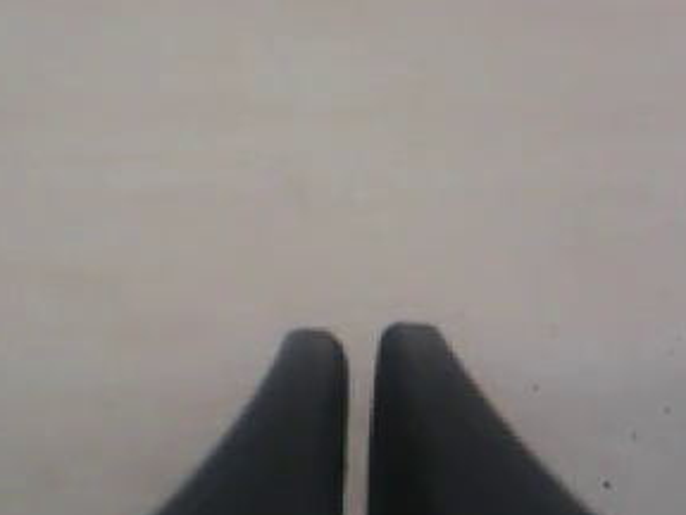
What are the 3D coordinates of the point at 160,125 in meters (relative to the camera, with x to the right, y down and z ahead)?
(-0.082, -0.060, 0.528)

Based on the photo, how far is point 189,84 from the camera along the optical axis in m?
0.557

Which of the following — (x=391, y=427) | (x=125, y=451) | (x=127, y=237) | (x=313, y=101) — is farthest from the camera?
(x=313, y=101)

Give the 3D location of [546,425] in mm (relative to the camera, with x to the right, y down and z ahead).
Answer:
(68, 56, 396)

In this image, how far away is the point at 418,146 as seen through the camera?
0.525 m

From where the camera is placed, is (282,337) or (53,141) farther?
(53,141)

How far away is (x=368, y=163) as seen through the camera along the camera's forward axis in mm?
512

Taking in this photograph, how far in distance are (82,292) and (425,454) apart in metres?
0.362

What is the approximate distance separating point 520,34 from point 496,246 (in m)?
0.192

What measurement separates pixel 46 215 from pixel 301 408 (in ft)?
1.291

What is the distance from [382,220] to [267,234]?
4.8cm

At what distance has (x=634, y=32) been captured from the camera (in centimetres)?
63.1

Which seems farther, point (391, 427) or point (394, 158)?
point (394, 158)

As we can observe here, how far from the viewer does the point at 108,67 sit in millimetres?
566

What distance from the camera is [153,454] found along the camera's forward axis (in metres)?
0.379

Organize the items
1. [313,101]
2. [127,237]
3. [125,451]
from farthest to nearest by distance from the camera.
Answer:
[313,101]
[127,237]
[125,451]

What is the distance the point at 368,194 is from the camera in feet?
1.623

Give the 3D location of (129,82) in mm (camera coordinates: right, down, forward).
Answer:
(-102, -84, 557)

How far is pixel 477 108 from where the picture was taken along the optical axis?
55.7 cm

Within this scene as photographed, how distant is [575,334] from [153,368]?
0.152 metres

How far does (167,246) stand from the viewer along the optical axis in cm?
46.0

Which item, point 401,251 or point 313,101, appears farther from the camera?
point 313,101

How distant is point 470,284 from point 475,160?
0.087 m
